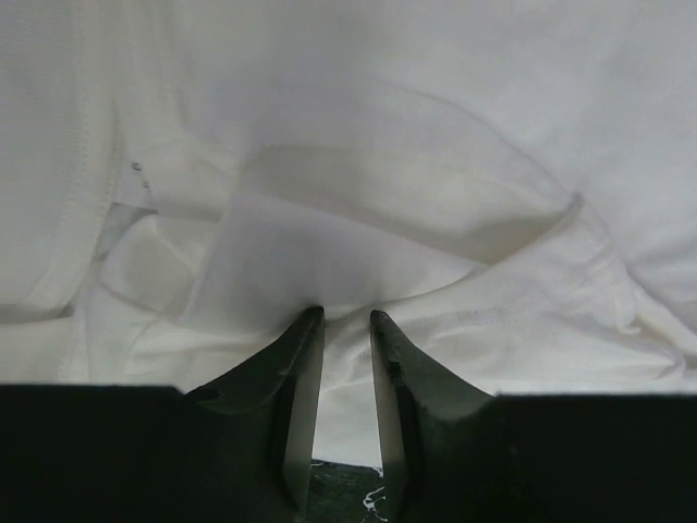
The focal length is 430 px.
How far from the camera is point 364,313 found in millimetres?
146

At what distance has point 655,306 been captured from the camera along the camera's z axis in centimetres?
16.4

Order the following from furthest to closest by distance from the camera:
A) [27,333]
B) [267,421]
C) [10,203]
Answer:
[27,333] > [10,203] > [267,421]

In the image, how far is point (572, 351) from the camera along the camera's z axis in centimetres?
16.3

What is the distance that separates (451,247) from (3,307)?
14.3 centimetres

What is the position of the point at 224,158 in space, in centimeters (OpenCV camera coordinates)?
(-3.4, -2.9, 11.5)

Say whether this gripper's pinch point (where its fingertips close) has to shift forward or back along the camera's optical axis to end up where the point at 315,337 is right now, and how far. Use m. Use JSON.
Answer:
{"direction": "back", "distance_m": 0.021}

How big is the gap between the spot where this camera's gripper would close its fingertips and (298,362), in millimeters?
53

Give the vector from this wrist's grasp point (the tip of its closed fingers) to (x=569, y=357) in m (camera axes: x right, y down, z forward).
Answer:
(0.088, 0.017, 0.016)

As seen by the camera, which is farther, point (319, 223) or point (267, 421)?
point (319, 223)

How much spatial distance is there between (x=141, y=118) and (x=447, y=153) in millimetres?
83

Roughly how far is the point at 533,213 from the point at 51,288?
0.508ft

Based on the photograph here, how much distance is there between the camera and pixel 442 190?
0.13 m

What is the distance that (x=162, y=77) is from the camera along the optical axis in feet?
0.33

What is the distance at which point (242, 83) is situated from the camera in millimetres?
105

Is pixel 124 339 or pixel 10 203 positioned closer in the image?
pixel 10 203

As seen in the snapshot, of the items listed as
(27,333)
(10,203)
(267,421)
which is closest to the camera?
(267,421)

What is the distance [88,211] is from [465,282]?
4.59 inches

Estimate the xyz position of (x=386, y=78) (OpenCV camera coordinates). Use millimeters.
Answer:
(9, -49, 112)

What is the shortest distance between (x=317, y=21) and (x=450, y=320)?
0.10 m

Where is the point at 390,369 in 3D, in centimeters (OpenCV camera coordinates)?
(0.9, 2.3, 9.4)

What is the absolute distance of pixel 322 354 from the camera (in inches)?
5.83

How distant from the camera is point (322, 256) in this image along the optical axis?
0.13 meters

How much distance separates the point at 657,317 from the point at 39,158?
0.706ft

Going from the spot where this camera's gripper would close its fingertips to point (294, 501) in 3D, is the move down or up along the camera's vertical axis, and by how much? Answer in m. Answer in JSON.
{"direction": "down", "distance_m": 0.035}

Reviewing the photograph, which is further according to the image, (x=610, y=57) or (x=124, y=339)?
(x=124, y=339)

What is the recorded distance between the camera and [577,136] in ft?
0.42
